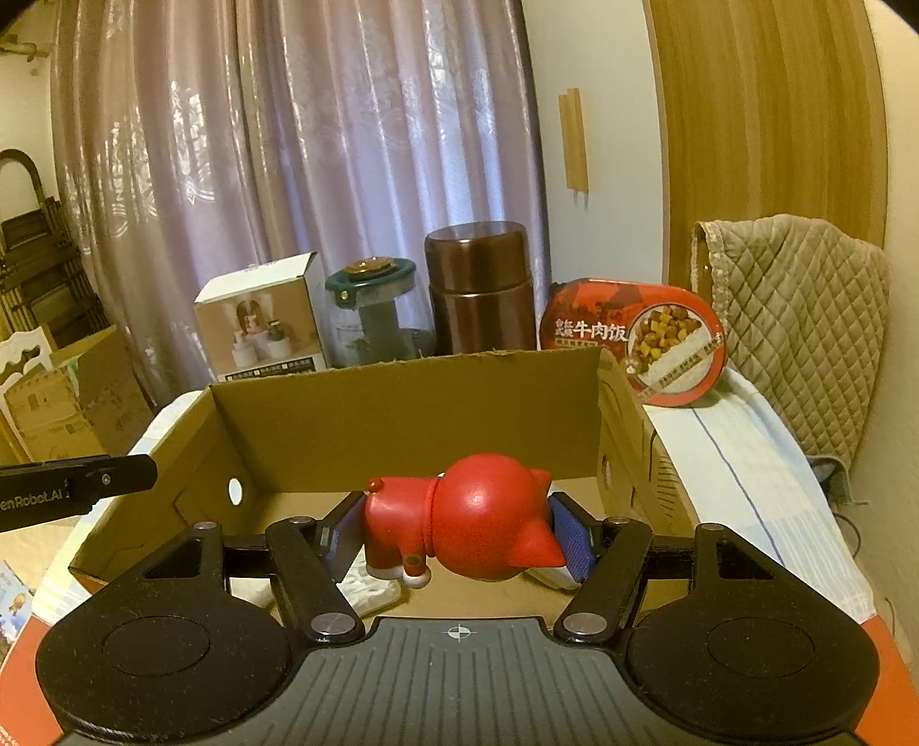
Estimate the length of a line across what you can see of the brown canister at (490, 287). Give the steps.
Actual size ≈ 10.6 cm
Edge pixels: (431, 295), (532, 282)
Size in the image = √((532 − 431)² + (295 − 282)²) = 102 px
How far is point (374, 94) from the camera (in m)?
1.018
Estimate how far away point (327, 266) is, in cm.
128.2
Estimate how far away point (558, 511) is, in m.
0.119
